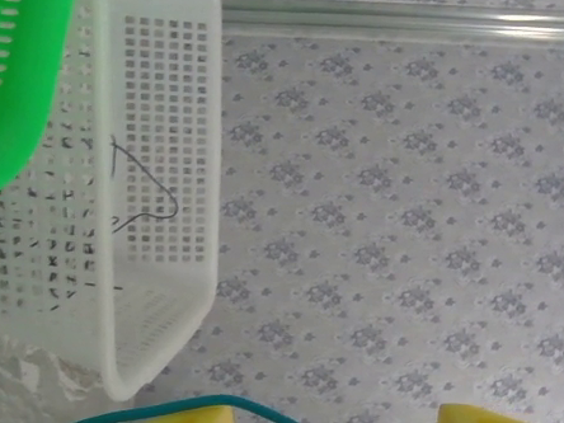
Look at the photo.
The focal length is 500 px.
Q1. Compute the depth of the spot at pixel (280, 192) in camera coordinates. Give it in centimeters. Just the number.
A1. 73.5

Q2. Quick one: depth of the spot at pixel (539, 126)? Give it in centimeters. Just the number.
A2. 71.7

Q3. Out of the spot at pixel (144, 22) and the spot at pixel (484, 287), which is closer in?
A3. spot at pixel (144, 22)

Q4. Is the spot at pixel (281, 125) at a shallower depth than the spot at pixel (0, 193)?
A4. no

Q5. More than 200 cm between the camera and the spot at pixel (243, 201)?
A5. no

